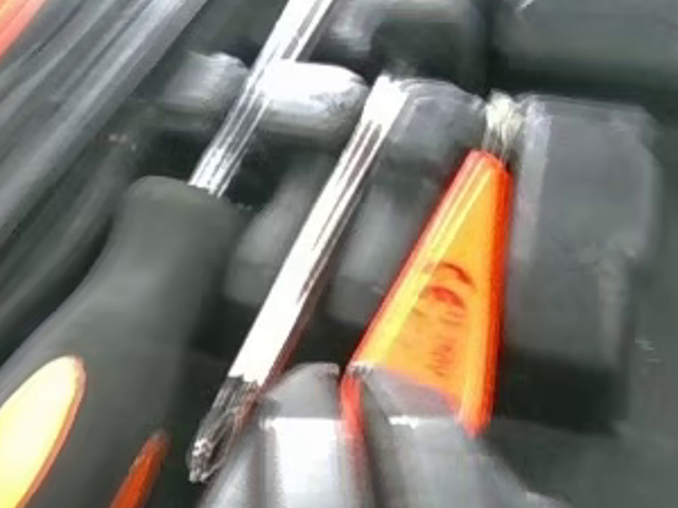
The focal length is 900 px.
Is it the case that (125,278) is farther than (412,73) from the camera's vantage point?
No

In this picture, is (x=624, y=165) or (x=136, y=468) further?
(x=624, y=165)

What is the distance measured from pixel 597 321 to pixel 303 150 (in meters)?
0.058

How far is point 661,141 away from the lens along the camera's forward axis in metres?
0.176

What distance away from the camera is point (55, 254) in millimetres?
132

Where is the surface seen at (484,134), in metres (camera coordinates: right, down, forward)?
(0.024, -0.019, 0.153)

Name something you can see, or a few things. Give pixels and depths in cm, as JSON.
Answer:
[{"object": "orange-and-black utility knife", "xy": [437, 303], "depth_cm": 12.5}]

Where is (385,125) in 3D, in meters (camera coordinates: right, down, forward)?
(0.007, -0.021, 0.152)

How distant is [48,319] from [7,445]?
0.023 m

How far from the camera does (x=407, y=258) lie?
0.443 feet

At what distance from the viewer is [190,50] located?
0.171m

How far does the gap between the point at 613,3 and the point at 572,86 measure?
0.017m

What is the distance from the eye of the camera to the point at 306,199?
0.476 ft

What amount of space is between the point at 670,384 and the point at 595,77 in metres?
0.069

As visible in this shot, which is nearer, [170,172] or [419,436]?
[419,436]

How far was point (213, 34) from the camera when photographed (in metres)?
0.177

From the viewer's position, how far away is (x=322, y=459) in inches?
3.00

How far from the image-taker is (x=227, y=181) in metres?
0.151
